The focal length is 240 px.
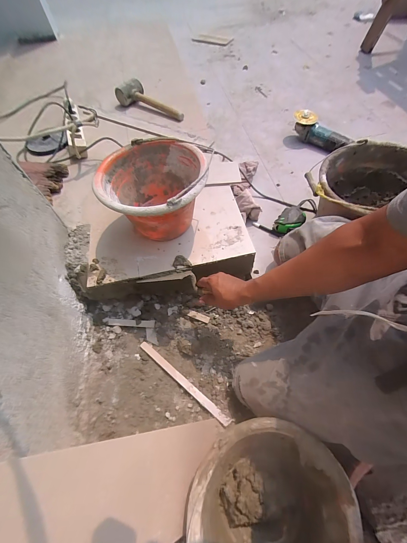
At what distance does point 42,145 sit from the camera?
82.7 centimetres

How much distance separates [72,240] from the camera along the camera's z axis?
64.1 centimetres

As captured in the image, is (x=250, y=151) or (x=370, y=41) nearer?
(x=250, y=151)

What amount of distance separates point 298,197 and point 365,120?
592 mm

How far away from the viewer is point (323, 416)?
392 millimetres

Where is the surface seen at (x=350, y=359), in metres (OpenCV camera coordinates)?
(0.246, 0.148, 0.399)

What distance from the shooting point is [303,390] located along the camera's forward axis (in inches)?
16.34

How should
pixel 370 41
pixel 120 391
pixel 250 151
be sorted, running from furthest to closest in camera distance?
pixel 370 41 > pixel 250 151 > pixel 120 391

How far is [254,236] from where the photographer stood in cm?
74.6

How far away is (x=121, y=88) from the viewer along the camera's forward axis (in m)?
0.90

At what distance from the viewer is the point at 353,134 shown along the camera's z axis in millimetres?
979

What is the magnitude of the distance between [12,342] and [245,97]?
1.36m

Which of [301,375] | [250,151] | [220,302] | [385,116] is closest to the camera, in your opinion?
[301,375]

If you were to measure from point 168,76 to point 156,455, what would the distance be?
4.733ft

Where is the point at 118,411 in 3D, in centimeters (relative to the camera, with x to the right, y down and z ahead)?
(-20.3, 33.3, 56.9)

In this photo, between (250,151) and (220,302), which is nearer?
(220,302)

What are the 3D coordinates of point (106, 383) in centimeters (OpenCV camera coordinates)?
(-23.9, 27.5, 58.7)

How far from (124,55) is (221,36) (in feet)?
2.49

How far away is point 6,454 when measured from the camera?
1.100 ft

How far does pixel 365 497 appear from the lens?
0.44 meters

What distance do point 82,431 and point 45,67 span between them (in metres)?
1.44

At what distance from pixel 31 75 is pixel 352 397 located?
1604 millimetres

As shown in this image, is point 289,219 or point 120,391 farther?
point 289,219
